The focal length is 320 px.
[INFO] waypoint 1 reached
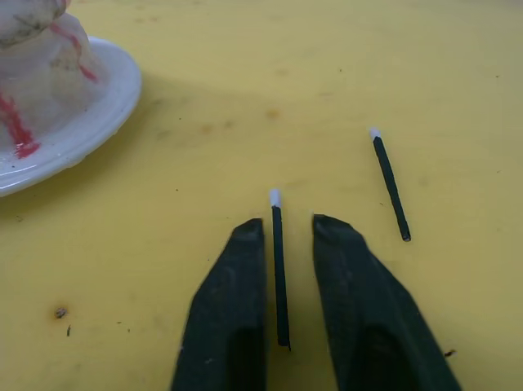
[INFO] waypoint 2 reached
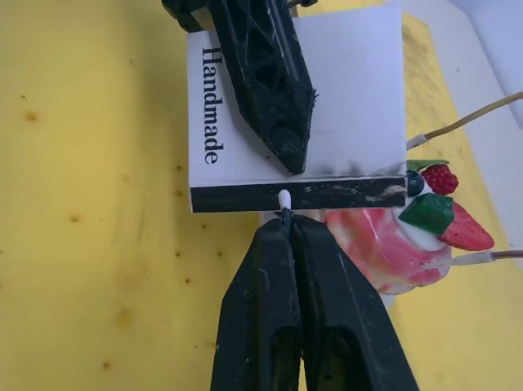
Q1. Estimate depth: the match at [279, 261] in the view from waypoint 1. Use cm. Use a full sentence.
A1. The match at [279, 261] in the view from waypoint 1 sits 9.8 cm from the camera.

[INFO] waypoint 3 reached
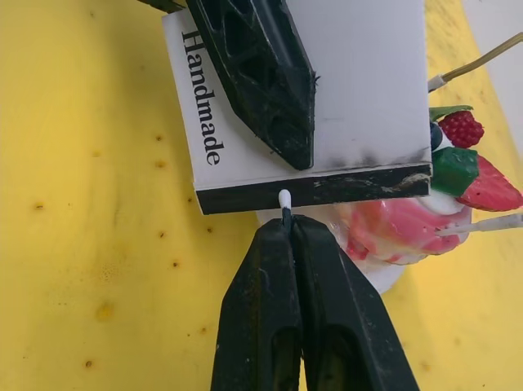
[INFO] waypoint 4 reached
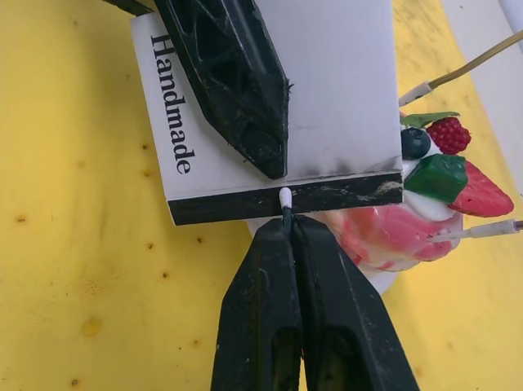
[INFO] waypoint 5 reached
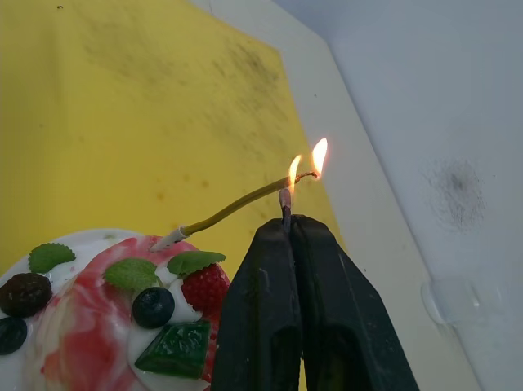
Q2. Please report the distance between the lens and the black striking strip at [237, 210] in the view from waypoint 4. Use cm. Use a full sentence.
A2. The black striking strip at [237, 210] in the view from waypoint 4 lies at roughly 10.7 cm from the camera.

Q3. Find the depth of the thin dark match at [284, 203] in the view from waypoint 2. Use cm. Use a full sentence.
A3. The depth of the thin dark match at [284, 203] in the view from waypoint 2 is 11.4 cm.

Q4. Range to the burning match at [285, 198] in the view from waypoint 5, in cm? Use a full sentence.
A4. Looking through the camera, the burning match at [285, 198] in the view from waypoint 5 is about 10.2 cm away.

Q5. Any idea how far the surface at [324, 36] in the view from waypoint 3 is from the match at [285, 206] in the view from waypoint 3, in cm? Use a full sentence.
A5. The distance of the surface at [324, 36] in the view from waypoint 3 from the match at [285, 206] in the view from waypoint 3 is about 5.4 cm.

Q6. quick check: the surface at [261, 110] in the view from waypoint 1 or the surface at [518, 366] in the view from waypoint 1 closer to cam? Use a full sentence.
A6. Out of the surface at [261, 110] in the view from waypoint 1 and the surface at [518, 366] in the view from waypoint 1, closest to the camera is the surface at [518, 366] in the view from waypoint 1.

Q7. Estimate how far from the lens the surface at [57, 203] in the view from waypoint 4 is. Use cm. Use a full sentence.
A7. The distance between the lens and the surface at [57, 203] in the view from waypoint 4 is 13.4 cm.

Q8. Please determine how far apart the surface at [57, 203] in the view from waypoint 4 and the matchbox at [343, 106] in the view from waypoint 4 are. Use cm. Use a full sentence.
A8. The vector from the surface at [57, 203] in the view from waypoint 4 to the matchbox at [343, 106] in the view from waypoint 4 has a length of 12.2 cm.

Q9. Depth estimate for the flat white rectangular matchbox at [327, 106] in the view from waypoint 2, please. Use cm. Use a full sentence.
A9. The distance from the camera to the flat white rectangular matchbox at [327, 106] in the view from waypoint 2 is 11.4 cm.

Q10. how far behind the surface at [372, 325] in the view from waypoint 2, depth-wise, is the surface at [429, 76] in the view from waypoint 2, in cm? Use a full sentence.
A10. The distance from the camera to the surface at [429, 76] in the view from waypoint 2 minus the distance to the surface at [372, 325] in the view from waypoint 2 comes out to 37.2 cm.

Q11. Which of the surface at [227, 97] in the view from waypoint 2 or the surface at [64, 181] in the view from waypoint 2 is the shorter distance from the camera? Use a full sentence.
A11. Of the surface at [227, 97] in the view from waypoint 2 and the surface at [64, 181] in the view from waypoint 2, the one in front from the camera's view is the surface at [227, 97] in the view from waypoint 2.

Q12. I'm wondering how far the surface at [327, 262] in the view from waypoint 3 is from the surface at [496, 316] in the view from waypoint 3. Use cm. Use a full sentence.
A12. As the crow flies, the surface at [496, 316] in the view from waypoint 3 to the surface at [327, 262] in the view from waypoint 3 is 25.8 cm.

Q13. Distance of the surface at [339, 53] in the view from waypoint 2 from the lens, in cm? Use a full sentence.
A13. Relative to the camera, the surface at [339, 53] in the view from waypoint 2 sits at a depth of 11.3 cm.

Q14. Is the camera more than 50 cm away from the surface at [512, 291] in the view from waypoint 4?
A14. No

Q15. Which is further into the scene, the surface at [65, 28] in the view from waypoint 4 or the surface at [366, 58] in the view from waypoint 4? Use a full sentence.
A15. Comparing how far the surface at [65, 28] in the view from waypoint 4 and the surface at [366, 58] in the view from waypoint 4 are from the camera, the farther is the surface at [65, 28] in the view from waypoint 4.

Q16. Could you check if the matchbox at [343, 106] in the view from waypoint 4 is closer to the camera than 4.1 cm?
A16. No

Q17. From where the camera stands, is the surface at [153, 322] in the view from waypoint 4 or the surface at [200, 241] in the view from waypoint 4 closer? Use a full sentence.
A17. Comparing the surface at [153, 322] in the view from waypoint 4 with the surface at [200, 241] in the view from waypoint 4, the nearer to the camera is the surface at [153, 322] in the view from waypoint 4.

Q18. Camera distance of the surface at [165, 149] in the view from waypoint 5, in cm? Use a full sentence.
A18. The distance from the camera to the surface at [165, 149] in the view from waypoint 5 comes out to 26.3 cm.

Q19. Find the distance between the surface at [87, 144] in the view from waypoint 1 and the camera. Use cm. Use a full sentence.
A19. As far as I can tell, the surface at [87, 144] in the view from waypoint 1 is 11.5 cm from the camera.

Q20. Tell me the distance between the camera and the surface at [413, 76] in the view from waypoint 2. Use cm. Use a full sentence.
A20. Seen from the camera, the surface at [413, 76] in the view from waypoint 2 lies at a depth of 40.6 cm.

